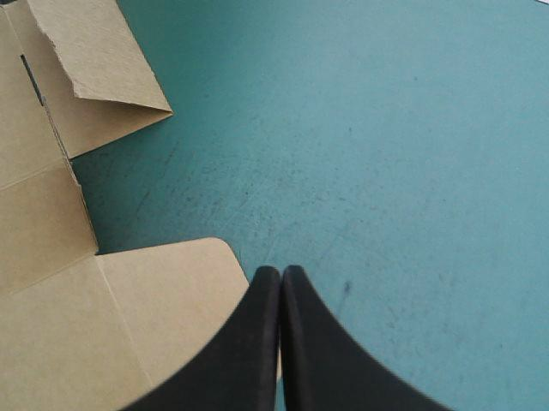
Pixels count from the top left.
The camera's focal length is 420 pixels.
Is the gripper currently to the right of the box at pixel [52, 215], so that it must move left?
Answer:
Yes
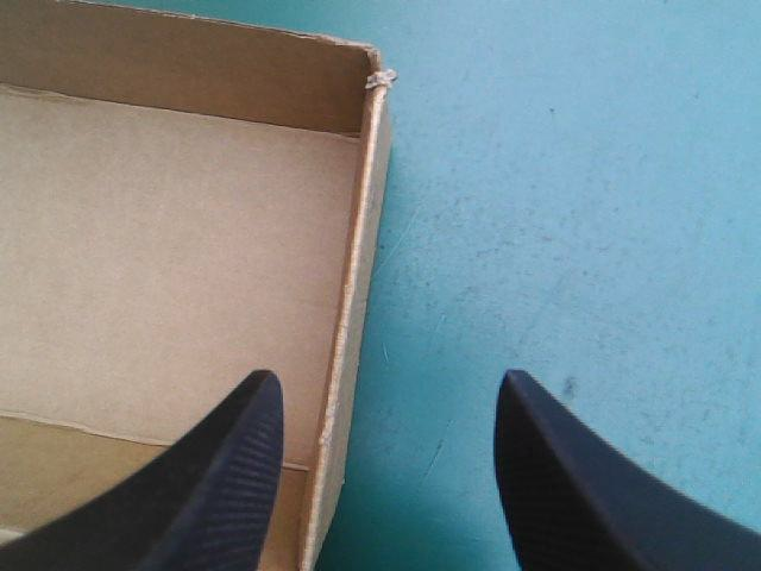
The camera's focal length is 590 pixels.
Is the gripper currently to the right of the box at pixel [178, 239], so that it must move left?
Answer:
Yes
